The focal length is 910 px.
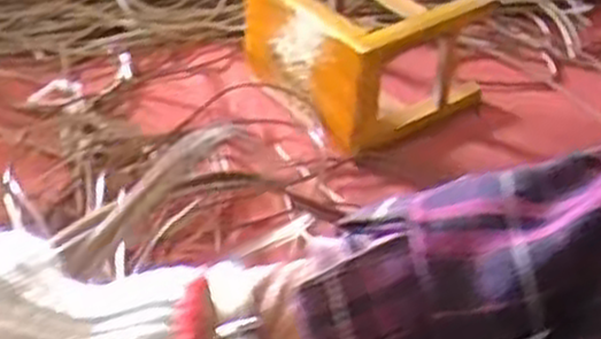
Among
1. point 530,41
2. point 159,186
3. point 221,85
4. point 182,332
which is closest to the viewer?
point 182,332

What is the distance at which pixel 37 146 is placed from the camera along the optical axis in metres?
1.36

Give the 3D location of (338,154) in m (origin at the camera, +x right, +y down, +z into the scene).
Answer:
(0.057, -0.022, 1.362)

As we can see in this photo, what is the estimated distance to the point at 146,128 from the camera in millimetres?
1413

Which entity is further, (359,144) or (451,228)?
(359,144)

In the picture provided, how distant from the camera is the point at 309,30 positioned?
4.407 ft

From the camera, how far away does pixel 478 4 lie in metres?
1.34

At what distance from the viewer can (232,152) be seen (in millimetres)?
1365

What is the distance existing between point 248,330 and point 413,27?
3.799 feet

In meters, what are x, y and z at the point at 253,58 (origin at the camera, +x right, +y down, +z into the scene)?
(-0.077, -0.181, 1.485)

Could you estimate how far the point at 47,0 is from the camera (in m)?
1.68

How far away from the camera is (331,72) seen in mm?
1321

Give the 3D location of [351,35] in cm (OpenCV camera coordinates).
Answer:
(7.3, -19.3, 130.8)

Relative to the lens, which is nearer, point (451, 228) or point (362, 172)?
point (451, 228)

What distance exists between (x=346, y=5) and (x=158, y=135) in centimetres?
42.8

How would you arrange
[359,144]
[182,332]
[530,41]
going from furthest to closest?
[530,41] > [359,144] > [182,332]

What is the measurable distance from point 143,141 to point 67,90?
7.23 inches

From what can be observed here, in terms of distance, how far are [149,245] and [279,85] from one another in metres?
0.38

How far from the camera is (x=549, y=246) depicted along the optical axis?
203 millimetres

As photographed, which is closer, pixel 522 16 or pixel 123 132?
pixel 123 132

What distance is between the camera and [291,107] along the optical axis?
1.43m

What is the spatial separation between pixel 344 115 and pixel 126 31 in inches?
19.78

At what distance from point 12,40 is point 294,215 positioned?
2.250 feet
